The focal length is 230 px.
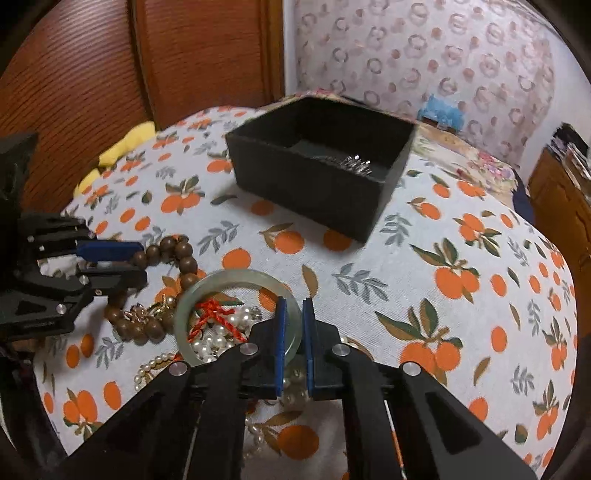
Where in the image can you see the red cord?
(214, 318)

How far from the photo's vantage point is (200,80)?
0.731m

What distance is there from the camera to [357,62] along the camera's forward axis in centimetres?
141.1

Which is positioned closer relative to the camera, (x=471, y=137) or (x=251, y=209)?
(x=251, y=209)

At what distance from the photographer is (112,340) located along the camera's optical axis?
11.6 cm

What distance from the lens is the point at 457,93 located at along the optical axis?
1130 millimetres

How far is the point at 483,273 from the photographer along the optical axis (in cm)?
13.9

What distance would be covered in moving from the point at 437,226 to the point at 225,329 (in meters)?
0.184

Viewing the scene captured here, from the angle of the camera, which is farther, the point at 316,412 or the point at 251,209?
the point at 251,209

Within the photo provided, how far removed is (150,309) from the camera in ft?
0.422

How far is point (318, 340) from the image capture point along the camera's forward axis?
0.088 meters

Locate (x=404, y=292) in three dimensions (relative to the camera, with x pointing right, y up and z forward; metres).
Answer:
(0.073, -0.029, 0.137)

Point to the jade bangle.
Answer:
[236, 281]

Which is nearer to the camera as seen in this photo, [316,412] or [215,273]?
[316,412]

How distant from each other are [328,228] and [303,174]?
1.83 inches

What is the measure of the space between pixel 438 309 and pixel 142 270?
208 millimetres

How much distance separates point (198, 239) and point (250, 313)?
0.078 m

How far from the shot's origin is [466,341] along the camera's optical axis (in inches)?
4.36

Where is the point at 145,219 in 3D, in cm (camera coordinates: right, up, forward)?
(-14.7, 3.0, 18.8)
